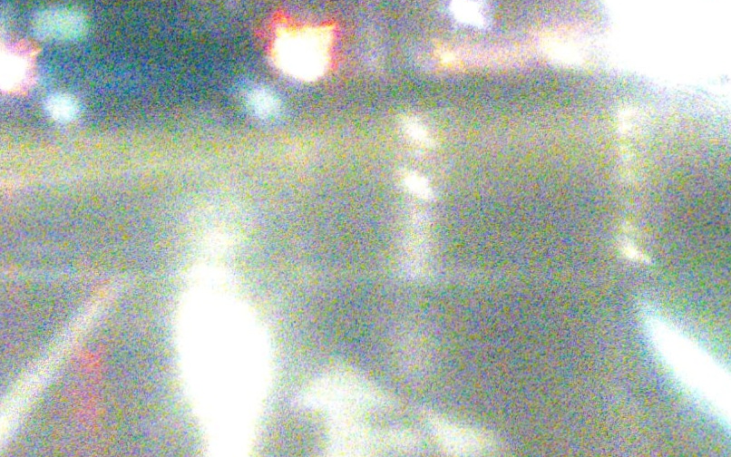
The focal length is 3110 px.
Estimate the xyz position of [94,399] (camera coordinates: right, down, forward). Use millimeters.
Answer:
(-1206, 755, 13882)

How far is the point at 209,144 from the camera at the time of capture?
2616cm

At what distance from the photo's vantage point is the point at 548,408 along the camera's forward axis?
44.0 feet

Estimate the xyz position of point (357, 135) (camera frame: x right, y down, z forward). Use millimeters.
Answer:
(-67, -781, 26352)

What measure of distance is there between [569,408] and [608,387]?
0.53 m

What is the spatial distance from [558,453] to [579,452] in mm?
217

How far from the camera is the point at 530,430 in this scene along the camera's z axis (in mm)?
12621

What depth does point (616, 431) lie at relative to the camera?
499 inches

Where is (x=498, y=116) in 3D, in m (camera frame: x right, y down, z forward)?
(1.12, -0.94, 26.36)

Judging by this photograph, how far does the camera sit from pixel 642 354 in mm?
15627

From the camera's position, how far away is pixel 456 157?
86.7 feet

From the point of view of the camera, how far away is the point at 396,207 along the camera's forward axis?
2655 cm

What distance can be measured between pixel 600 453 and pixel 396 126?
14544mm

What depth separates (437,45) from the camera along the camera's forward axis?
2623 centimetres

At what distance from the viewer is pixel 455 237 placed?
1034 inches
